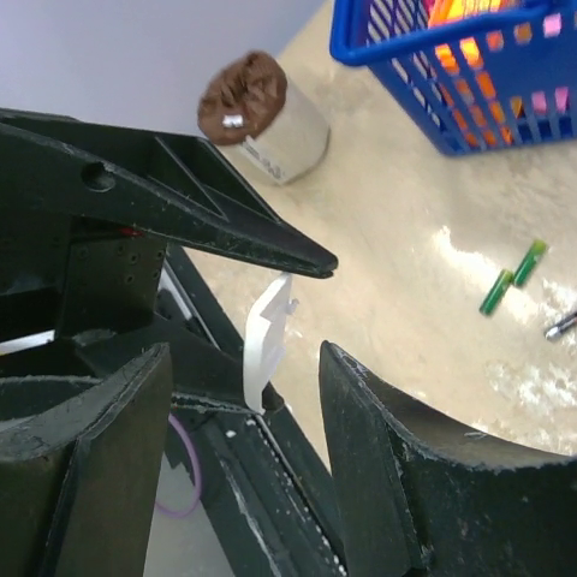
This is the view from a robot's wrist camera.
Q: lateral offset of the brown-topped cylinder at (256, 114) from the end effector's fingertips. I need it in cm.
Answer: 1 centimetre to the right or so.
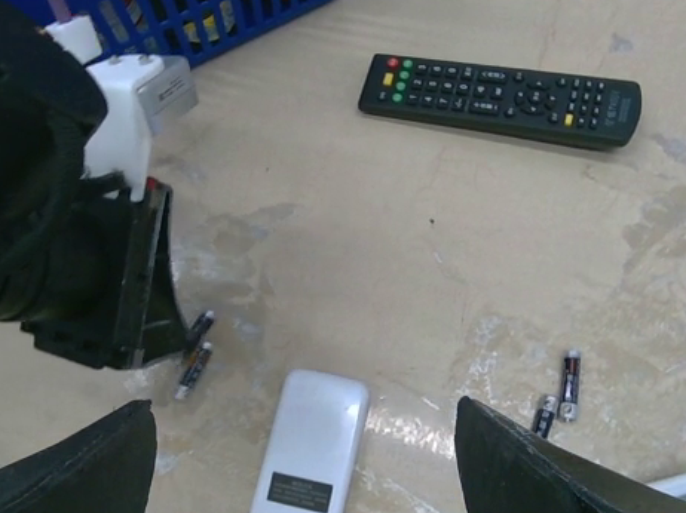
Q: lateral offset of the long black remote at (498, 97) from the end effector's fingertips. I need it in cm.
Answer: 13 centimetres to the right or so.
